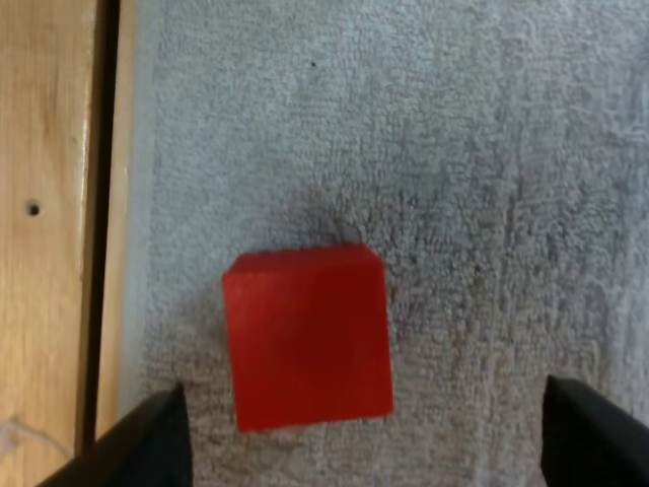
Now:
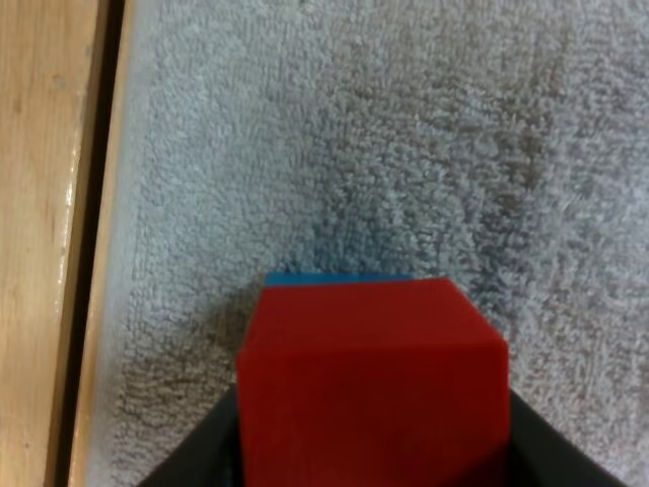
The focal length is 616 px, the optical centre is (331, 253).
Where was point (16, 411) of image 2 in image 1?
out of view
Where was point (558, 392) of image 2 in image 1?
out of view
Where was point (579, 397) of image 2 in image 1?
out of view
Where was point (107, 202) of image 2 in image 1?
out of view
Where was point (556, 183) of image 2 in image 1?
out of view
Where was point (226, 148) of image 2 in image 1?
out of view
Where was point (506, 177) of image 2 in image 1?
out of view
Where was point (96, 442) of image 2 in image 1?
out of view
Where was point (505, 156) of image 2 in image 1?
out of view
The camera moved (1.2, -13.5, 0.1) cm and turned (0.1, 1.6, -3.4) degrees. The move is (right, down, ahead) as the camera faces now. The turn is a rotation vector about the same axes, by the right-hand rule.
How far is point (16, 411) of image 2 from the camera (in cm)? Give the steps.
Match in image 1: out of view, so can't triangulate
Depth ≈ 17.1 cm
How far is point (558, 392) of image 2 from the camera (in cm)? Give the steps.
Match in image 1: out of view, so can't triangulate
Depth ≈ 18.0 cm
